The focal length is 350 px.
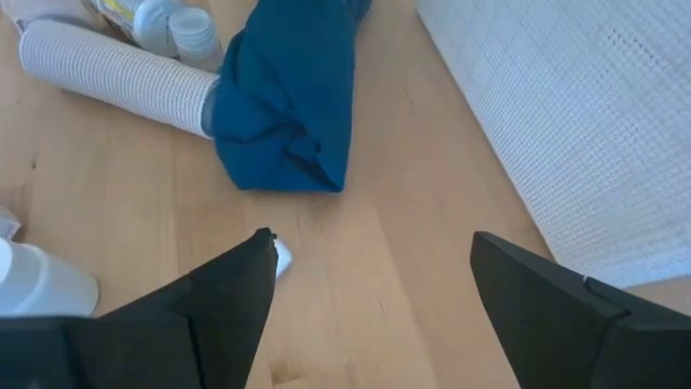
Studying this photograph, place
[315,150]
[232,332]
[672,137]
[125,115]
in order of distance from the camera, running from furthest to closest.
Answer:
[125,115] → [315,150] → [672,137] → [232,332]

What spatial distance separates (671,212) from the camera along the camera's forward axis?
164 mm

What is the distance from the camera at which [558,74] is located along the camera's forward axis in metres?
0.209

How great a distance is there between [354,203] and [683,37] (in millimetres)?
192

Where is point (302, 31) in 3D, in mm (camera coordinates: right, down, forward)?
(-29, -114, 243)

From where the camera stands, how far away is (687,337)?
0.047 metres

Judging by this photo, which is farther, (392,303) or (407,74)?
(407,74)

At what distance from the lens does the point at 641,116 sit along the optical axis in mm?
167

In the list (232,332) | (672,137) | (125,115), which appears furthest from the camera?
(125,115)

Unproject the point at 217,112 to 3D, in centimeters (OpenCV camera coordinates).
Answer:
(-8.2, -5.4, 22.7)

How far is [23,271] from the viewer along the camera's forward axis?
0.161 meters

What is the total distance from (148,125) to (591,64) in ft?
1.005

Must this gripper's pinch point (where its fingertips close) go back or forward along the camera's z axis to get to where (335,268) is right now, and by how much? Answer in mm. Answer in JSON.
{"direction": "forward", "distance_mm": 128}

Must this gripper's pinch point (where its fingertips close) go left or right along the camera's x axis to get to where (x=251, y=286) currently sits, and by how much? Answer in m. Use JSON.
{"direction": "left", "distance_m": 0.033}

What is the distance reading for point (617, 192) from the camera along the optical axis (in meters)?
0.189

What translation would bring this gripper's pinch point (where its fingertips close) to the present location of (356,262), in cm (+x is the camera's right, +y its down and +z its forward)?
(-0.2, 2.7, 13.2)

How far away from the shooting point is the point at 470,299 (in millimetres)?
234

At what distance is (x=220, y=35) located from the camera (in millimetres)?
339

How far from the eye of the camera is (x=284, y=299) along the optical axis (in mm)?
224

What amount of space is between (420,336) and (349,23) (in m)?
0.245

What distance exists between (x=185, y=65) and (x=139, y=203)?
4.20 inches

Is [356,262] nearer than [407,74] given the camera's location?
Yes

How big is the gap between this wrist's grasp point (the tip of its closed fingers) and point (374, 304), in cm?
13.0

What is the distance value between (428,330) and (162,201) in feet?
0.666

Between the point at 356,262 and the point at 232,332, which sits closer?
the point at 232,332

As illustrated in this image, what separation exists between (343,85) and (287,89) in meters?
0.054

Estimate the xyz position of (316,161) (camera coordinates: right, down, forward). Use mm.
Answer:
(-18, -23, 236)
